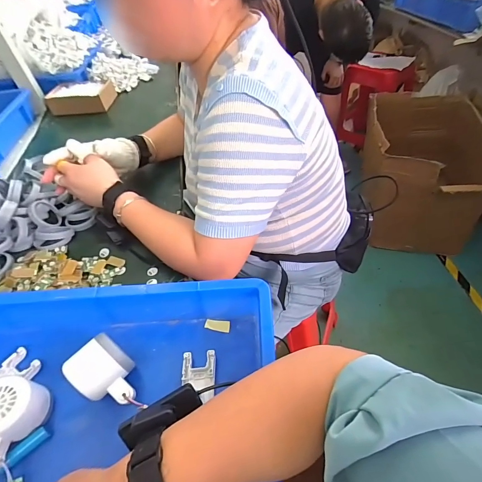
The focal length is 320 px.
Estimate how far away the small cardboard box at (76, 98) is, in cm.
97.7
